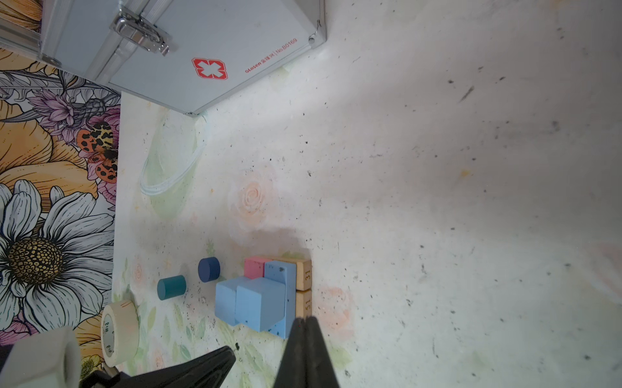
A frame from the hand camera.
Input: Estimate how far from the lens point 183,237 is. In millimeters, please. Leave out the unit.
Output: 362
Input: Assess if point 126,283 is at a larger distance from the camera than point 338,95.
Output: yes
Input: Point 390,274 and point 309,278: which one is nearer to the camera?
Output: point 390,274
Input: Compare point 45,152 with point 180,272: which one is closer to the camera?
Output: point 180,272
Input: Measure point 45,152 to point 180,272, straight line. In millimeters, please. Leave out the unit.
Output: 477
